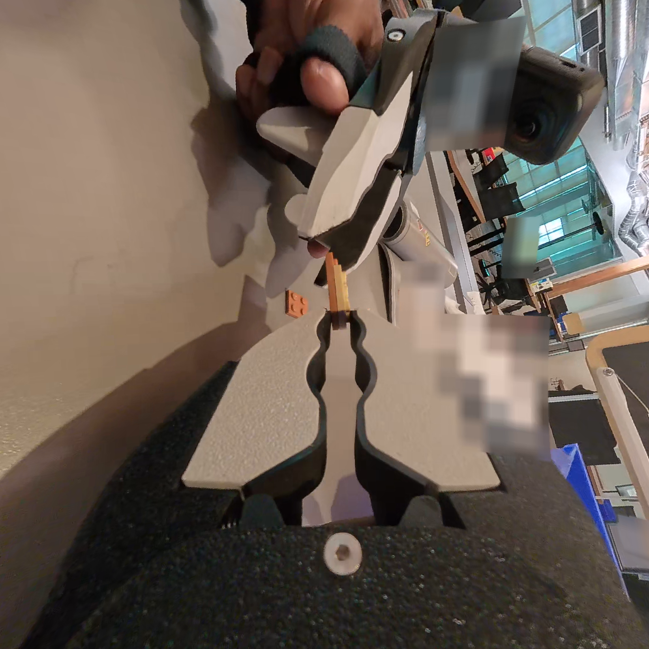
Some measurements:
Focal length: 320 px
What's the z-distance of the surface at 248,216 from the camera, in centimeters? 19.3 centimeters or so.
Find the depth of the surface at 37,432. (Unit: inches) Looks like 3.8 inches.
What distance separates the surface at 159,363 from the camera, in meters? Roughly 0.128 meters.
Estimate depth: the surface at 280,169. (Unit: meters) It's about 0.235 meters away.
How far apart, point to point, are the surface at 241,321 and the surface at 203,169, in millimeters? Estimated: 87 millimeters.
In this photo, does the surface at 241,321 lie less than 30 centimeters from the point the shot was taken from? yes
